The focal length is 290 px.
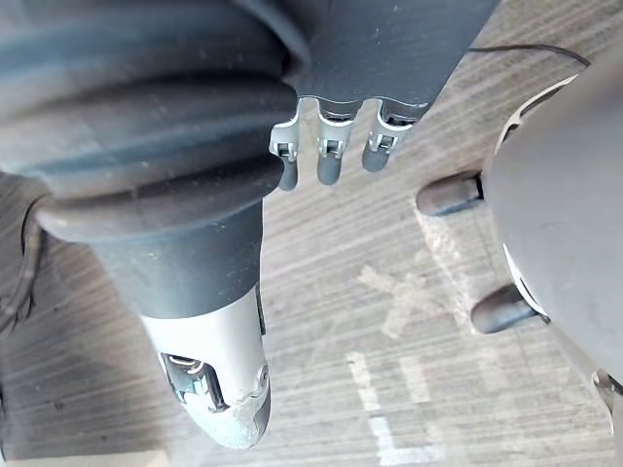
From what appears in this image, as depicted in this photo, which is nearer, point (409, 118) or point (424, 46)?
point (424, 46)

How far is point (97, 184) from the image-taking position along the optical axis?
0.04 metres

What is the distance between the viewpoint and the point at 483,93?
50.6 centimetres

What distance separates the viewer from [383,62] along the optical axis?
8.6 centimetres

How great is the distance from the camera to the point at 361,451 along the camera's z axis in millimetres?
749

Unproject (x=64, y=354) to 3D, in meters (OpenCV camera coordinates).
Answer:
(-0.915, 0.417, 1.115)

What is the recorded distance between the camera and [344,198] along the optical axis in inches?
25.43

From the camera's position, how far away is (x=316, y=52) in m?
0.08

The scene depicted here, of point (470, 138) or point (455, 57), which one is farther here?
point (470, 138)

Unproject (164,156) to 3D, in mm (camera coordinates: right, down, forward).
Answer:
(-21, -13, 44)

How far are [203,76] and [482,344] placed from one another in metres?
0.72

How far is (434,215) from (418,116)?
1.690ft

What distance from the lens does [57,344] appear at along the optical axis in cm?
112.0

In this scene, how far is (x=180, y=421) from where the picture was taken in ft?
3.14

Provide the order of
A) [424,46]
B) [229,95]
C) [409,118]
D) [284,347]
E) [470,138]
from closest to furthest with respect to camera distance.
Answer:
[229,95] → [424,46] → [409,118] → [470,138] → [284,347]

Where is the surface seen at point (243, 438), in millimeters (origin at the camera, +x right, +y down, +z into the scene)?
(-17, 55, 84)

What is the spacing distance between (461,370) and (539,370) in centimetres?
13.9

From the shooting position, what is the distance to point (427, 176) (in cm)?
57.4

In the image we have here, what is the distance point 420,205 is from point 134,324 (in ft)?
3.01

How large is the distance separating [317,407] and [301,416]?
0.06m

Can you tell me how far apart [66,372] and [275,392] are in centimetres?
90.8

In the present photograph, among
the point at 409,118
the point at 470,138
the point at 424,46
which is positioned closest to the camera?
the point at 424,46
